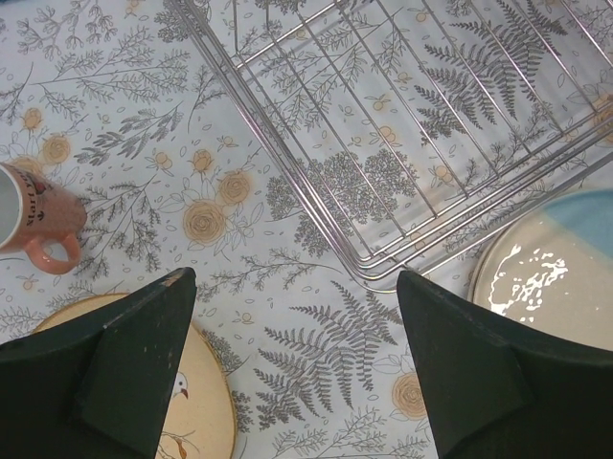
Nudging the pink mug sideways with fingers on its left side in the camera's view: away from the gripper or toward the gripper?
[a] toward the gripper
[b] away from the gripper
Answer: [a] toward the gripper
Relative to the tan bird plate at column 201, row 418, is steering to the right a move toward or away from it?
[a] away from
[b] toward
Answer: [a] away from
